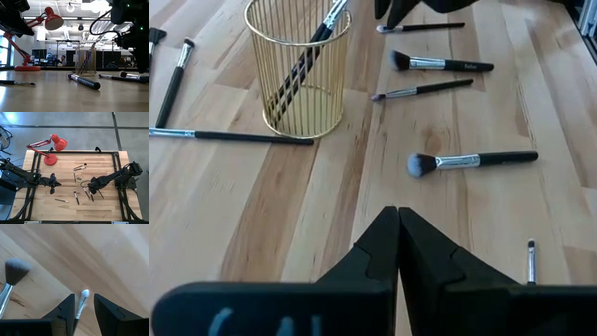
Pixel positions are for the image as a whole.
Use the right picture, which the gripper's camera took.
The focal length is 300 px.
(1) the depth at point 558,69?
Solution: Approximately 420 mm.
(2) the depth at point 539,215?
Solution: Approximately 271 mm.
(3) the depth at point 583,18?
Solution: Approximately 497 mm.
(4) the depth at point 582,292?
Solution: Approximately 35 mm.
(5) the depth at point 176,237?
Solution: Approximately 217 mm.
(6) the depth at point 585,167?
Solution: Approximately 315 mm.
